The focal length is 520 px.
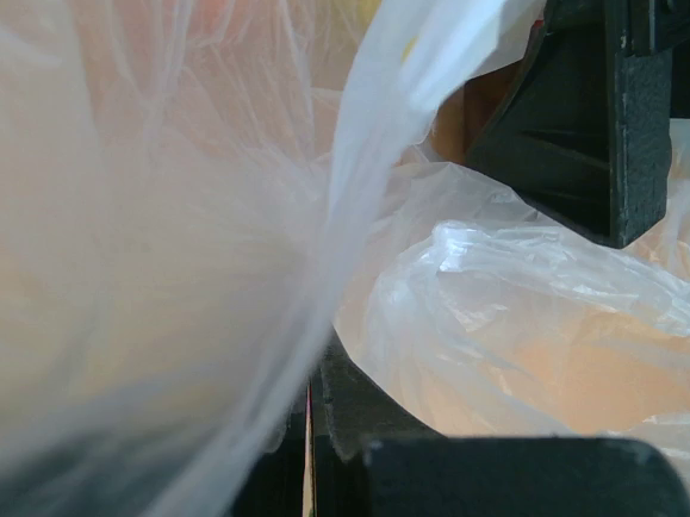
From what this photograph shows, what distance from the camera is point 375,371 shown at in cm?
22.1

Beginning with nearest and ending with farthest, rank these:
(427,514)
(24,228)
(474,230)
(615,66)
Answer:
(427,514)
(615,66)
(24,228)
(474,230)

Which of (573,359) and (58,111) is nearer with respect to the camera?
(58,111)

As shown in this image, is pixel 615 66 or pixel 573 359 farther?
pixel 573 359

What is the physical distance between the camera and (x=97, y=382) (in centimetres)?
18.4

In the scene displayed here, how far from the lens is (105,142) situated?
19.0 cm

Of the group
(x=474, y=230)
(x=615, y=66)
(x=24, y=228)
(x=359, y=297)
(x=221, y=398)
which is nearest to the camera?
(x=615, y=66)

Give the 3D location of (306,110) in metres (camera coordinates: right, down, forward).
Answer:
(-0.017, -0.064, 0.223)

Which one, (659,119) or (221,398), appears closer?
(659,119)

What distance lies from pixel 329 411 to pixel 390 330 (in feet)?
0.480

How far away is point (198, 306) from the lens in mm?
201

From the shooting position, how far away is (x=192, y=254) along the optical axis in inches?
7.89

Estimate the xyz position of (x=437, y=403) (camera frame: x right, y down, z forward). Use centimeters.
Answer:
(4.1, 6.4, 23.0)

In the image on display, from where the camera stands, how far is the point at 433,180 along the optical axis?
0.798ft

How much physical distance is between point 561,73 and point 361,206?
99 mm

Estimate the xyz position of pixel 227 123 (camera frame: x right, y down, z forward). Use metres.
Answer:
(-0.048, -0.055, 0.208)

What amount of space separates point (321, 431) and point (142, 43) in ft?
0.589

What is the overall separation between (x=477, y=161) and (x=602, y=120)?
5.8 centimetres

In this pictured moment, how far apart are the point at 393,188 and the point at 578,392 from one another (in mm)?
143

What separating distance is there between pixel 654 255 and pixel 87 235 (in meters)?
0.290

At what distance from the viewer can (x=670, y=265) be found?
0.301 metres

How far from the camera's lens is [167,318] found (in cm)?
19.7

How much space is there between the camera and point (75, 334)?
0.183 m
